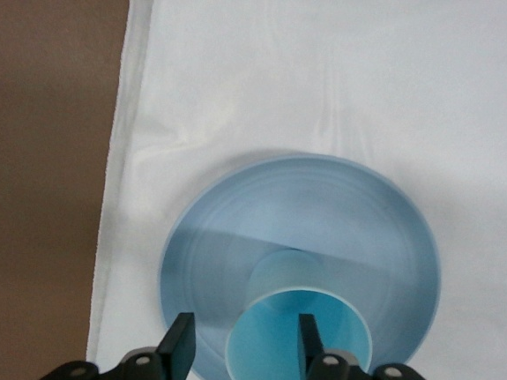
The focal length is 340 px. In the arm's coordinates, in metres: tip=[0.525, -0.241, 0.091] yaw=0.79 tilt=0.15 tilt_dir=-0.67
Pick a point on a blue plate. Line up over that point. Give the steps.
Blue plate: at (335, 221)
Where the gripper would land: (248, 293)
Gap right in the picture ≈ 0.062 m
Gap up in the picture ≈ 0.036 m
Picture right, in the arm's axes = (cos(yaw), sin(yaw)) = (cos(0.79), sin(0.79)) = (0.704, 0.710)
Picture up, in the arm's axes = (-sin(yaw), cos(yaw)) = (-0.710, 0.704)
Move = gap right × picture right + gap up × picture up = 0.062 × (0.704, 0.710) + 0.036 × (-0.710, 0.704) = (0.018, 0.069) m
New position = tip + move = (0.525, -0.241) + (0.018, 0.069) = (0.543, -0.172) m
Length of the move = √(0.018² + 0.069²) = 0.071 m
Lined up before the move (within 0.02 m)? 0.071 ≥ 0.02, so no
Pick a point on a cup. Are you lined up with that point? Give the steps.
Cup: at (272, 361)
Where the gripper would land: (248, 293)
Gap right in the picture ≈ 0.015 m
Gap up in the picture ≈ -0.039 m
Picture right, in the arm's axes = (cos(yaw), sin(yaw)) = (cos(0.79), sin(0.79)) = (0.704, 0.710)
Picture up, in the arm's axes = (-sin(yaw), cos(yaw)) = (-0.710, 0.704)
Move = gap right × picture right + gap up × picture up = 0.015 × (0.704, 0.710) + (-0.039) × (-0.710, 0.704) = (0.038, -0.017) m
New position = tip + move = (0.525, -0.241) + (0.038, -0.017) = (0.563, -0.258) m
Length of the move = √(0.038² + (-0.017)²) = 0.042 m
Lined up (within 0.02 m)? 0.042 ≥ 0.02, so no
